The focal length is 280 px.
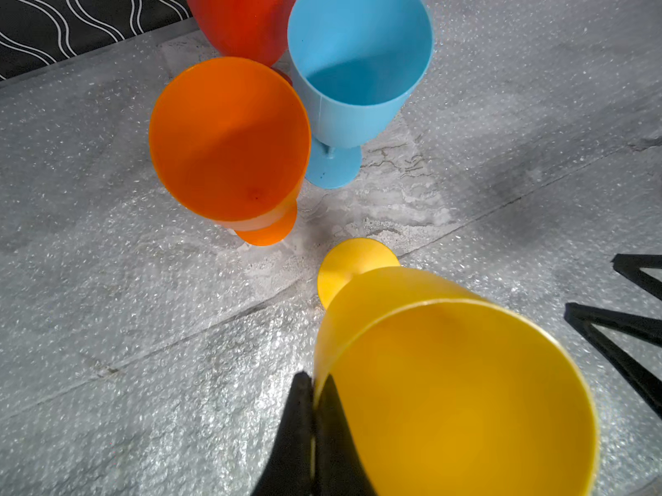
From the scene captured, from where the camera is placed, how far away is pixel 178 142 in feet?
0.495

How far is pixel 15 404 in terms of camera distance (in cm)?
26.2

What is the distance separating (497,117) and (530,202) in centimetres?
10.5

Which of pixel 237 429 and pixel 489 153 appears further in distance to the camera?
pixel 489 153

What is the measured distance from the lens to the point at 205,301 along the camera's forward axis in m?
0.288

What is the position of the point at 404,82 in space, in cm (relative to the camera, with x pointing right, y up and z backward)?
(4.6, 9.9, -17.5)

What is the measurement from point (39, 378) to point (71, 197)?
0.173 m

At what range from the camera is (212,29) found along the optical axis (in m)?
0.185

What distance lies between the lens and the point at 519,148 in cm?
34.3

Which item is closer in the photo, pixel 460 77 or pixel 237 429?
pixel 237 429

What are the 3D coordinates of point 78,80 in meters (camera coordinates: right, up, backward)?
(-0.281, 0.174, -0.287)

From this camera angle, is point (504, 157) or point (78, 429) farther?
point (504, 157)

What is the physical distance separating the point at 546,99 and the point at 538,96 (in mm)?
11

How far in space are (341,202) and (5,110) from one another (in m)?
0.377

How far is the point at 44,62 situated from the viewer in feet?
0.955

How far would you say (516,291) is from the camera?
0.328 metres

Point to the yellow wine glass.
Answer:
(442, 386)

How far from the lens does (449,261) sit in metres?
0.320
